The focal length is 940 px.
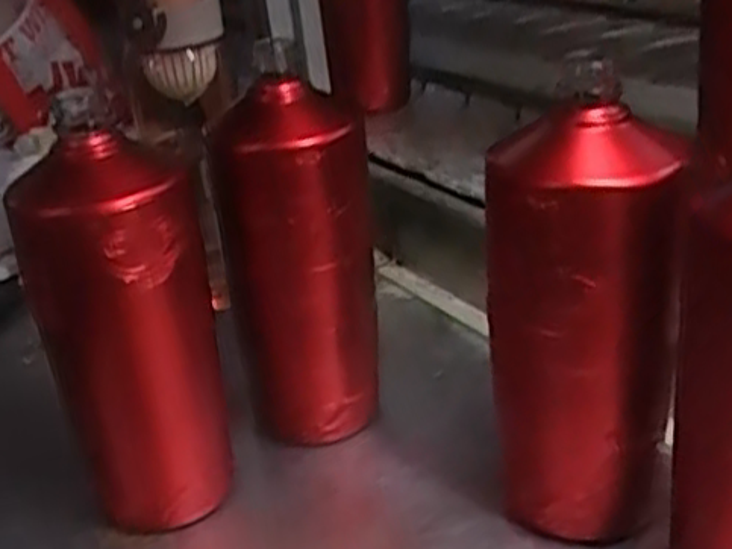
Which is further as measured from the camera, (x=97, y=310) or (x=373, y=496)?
(x=373, y=496)

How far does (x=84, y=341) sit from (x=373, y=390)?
0.589 feet

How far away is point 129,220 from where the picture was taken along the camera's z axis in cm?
39.7

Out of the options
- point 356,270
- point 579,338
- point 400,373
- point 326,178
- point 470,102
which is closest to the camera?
point 579,338

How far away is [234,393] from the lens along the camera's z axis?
0.594 metres

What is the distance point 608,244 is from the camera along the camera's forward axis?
1.282 ft

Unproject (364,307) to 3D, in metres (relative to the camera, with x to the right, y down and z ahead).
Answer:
(-0.001, 0.019, 0.542)

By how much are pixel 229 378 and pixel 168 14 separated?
318mm

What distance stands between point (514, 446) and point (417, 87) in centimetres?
74.4

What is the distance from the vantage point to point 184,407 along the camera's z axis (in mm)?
517

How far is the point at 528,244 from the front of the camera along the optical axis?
0.402 metres

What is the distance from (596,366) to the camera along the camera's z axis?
0.414 metres

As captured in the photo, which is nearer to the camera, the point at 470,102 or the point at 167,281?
the point at 167,281

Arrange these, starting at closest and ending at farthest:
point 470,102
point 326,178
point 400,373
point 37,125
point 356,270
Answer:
point 326,178 → point 356,270 → point 400,373 → point 37,125 → point 470,102

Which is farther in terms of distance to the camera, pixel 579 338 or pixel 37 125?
pixel 37 125

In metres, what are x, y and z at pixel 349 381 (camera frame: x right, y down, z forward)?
(-0.009, 0.059, 0.522)

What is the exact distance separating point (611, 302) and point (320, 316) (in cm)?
16.1

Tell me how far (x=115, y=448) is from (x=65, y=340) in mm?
106

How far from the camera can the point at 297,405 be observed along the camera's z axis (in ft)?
1.708

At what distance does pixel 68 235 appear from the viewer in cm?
39.0

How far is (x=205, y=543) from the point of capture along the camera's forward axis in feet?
1.518

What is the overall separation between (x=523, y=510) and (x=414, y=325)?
0.214 meters

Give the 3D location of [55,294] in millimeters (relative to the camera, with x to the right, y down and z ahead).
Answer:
(-139, 9, 416)
